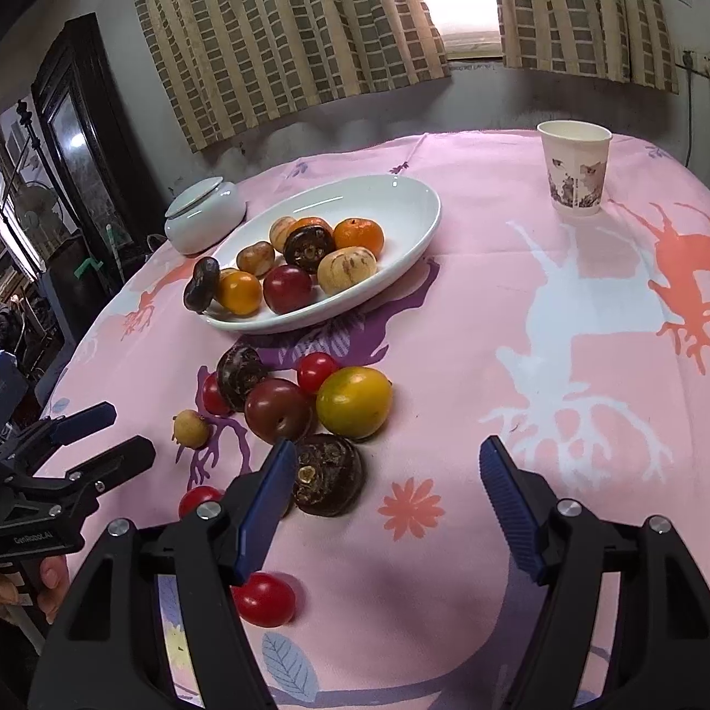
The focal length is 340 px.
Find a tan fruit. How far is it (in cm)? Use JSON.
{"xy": [347, 267], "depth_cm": 22.9}
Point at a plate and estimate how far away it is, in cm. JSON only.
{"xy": [404, 205], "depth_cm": 31.9}
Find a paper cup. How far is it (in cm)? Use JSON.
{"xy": [574, 146], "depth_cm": 20.9}
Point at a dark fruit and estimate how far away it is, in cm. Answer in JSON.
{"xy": [277, 405], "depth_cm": 17.6}
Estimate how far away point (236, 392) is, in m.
0.20
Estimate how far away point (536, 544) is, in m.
0.07
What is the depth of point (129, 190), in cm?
96.3
